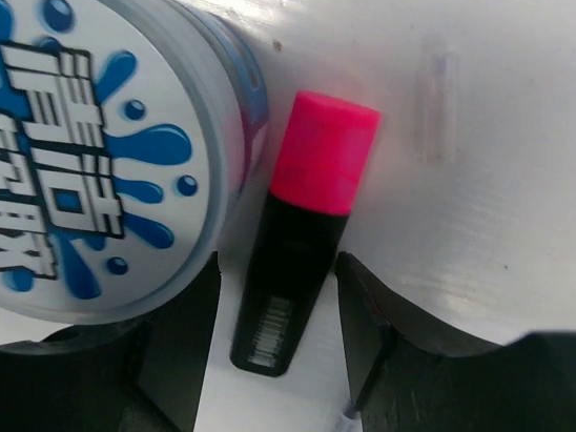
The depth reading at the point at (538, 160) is 131 mm.
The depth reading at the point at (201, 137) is 66 mm.
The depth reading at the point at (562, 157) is 130 mm.
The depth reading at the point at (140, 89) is 63 mm.
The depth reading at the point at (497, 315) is 153 mm.
